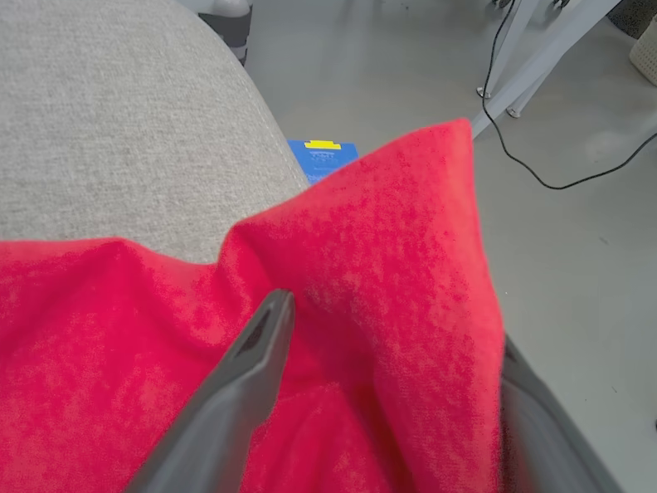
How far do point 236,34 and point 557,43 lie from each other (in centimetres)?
60.7

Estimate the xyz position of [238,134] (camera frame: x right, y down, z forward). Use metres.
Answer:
(-0.052, -0.065, 0.243)

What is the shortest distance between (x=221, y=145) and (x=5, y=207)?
0.338 ft

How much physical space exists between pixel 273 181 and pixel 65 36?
0.439 feet

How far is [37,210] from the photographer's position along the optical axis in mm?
166

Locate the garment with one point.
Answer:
(36, 400)

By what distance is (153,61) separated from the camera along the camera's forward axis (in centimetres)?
24.5

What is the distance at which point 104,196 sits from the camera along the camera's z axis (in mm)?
181

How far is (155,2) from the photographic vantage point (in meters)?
0.28

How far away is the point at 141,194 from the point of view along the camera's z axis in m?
0.19

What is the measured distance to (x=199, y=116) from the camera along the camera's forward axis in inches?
9.30

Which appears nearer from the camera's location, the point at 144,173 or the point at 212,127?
the point at 144,173

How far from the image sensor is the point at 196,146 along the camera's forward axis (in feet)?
0.72

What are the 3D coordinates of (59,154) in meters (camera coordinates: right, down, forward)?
(-0.116, -0.039, 0.183)

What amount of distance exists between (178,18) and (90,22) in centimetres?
6.1

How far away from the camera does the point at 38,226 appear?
0.16 m

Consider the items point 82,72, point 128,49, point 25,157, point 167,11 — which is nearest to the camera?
point 25,157
